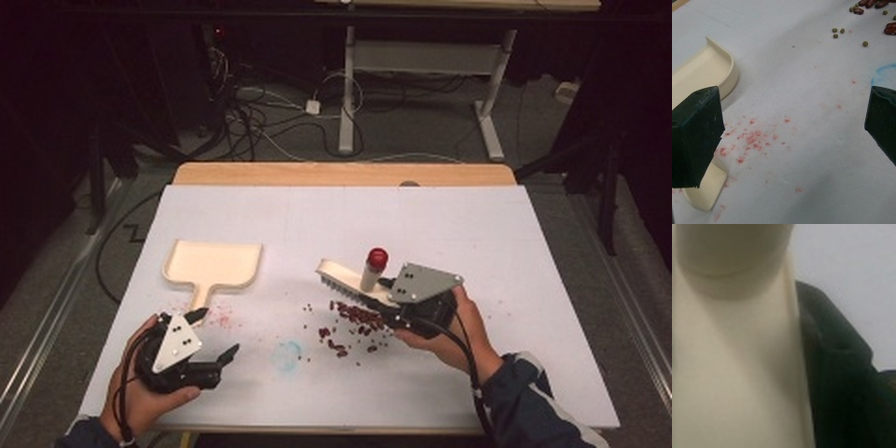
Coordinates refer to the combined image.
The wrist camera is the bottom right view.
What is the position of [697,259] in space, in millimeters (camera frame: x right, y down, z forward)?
(-19, -16, 94)

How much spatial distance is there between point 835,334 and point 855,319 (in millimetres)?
221

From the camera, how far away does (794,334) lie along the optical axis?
0.094 meters

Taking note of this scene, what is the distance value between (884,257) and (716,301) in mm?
288

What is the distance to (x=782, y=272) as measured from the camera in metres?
0.102

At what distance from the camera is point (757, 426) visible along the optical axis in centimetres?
8.2

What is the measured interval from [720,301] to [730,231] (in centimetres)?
1.6

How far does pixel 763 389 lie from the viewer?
86 millimetres

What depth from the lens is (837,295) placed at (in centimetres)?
31.4

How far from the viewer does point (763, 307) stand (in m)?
0.096

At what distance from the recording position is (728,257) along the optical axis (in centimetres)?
9.3

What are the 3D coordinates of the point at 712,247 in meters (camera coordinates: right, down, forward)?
(-0.015, -0.018, 0.090)

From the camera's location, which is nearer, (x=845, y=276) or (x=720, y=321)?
(x=720, y=321)

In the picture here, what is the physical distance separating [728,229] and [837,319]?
2.8 centimetres

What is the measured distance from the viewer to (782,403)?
0.280ft

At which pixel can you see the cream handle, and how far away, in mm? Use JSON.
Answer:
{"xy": [734, 364], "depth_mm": 88}
